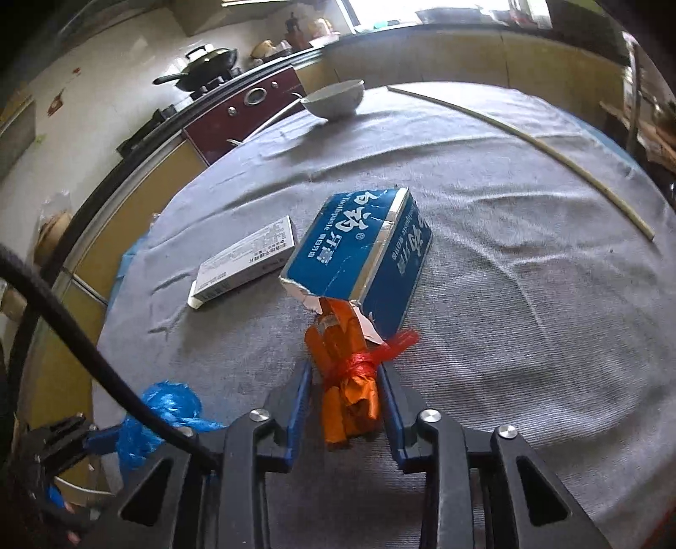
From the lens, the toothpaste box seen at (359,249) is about 0.134 meters away.
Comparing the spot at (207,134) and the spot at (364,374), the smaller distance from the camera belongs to the spot at (364,374).
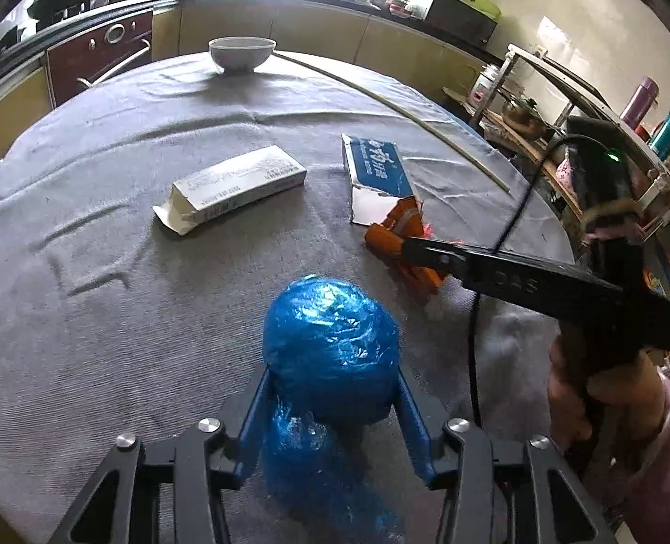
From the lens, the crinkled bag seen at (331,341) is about 0.102 meters away.
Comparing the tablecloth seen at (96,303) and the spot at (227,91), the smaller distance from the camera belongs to the tablecloth seen at (96,303).
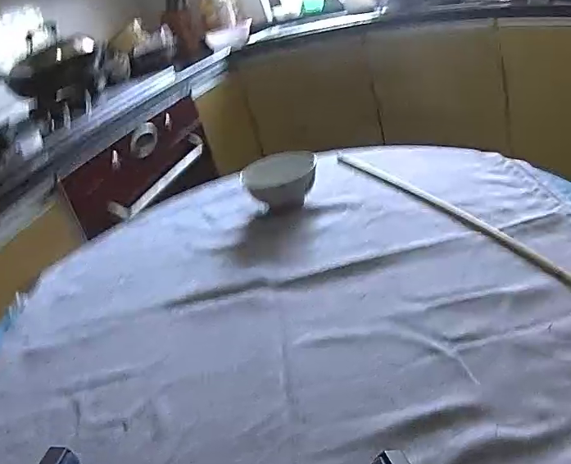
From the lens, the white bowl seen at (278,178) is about 0.782 meters away.
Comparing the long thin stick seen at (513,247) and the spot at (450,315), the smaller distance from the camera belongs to the spot at (450,315).
